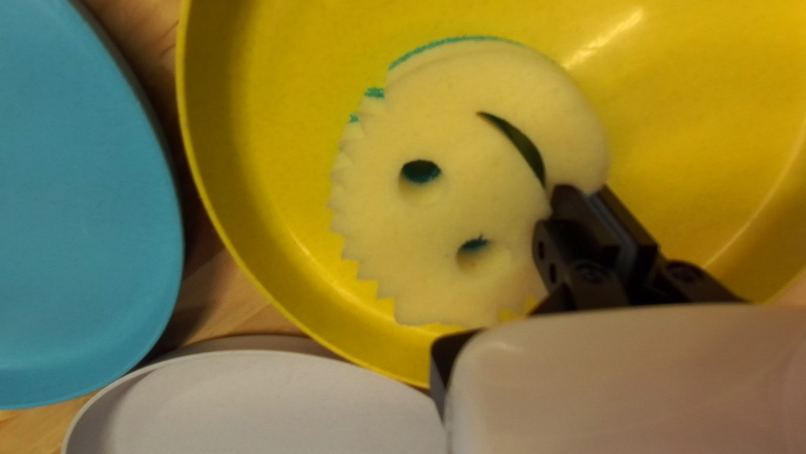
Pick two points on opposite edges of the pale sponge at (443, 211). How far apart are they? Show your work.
Real span ≈ 10.0 cm
Edge pixels: (394, 306), (530, 48)
Apparent span = √((530 − 394)² + (306 − 48)²) = 292 px
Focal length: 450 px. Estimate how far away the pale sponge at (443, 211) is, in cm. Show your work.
Distance = focal length × real span ÷ apparent span = 450 × 10.0 ÷ 292 = 15.4 cm
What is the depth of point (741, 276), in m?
0.196
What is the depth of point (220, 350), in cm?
20.8
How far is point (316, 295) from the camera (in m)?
0.206
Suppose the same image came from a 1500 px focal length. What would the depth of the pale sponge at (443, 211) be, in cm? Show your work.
Distance = focal length × real span ÷ apparent span = 1500 × 10.0 ÷ 292 = 51.4 cm
